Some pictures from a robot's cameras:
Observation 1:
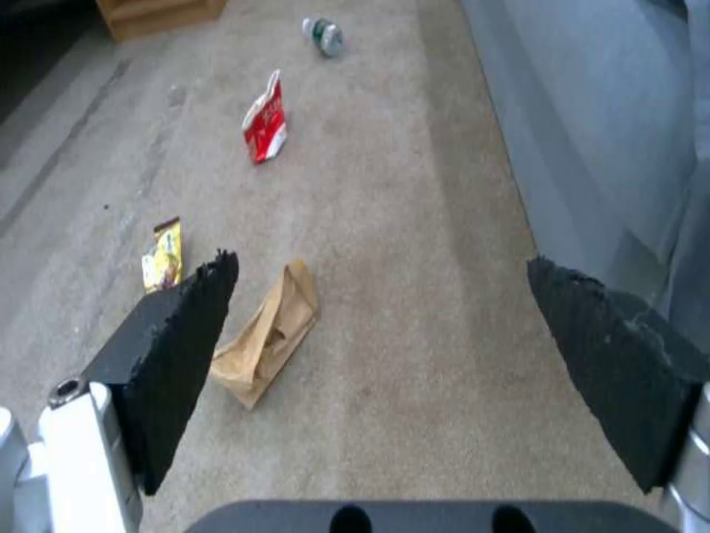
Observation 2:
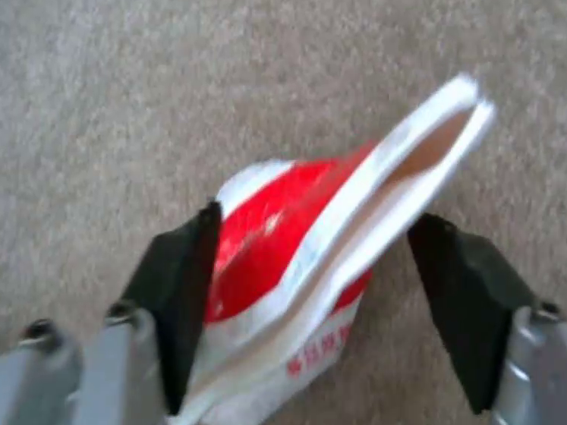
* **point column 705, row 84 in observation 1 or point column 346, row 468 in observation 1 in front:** Point column 705, row 84 in observation 1.
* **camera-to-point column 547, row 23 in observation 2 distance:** 159 millimeters.
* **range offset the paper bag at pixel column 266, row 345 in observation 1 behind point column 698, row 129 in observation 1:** 258 millimeters.
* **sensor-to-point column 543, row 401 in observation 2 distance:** 72 millimeters.
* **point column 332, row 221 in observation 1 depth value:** 633 millimeters.
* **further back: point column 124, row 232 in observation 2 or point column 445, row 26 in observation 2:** Point column 124, row 232 in observation 2.
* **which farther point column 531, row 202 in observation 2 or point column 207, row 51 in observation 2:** Point column 207, row 51 in observation 2.
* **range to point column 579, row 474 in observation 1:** 373 millimeters.
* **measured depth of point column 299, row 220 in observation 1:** 651 millimeters.
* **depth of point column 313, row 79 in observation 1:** 914 millimeters.
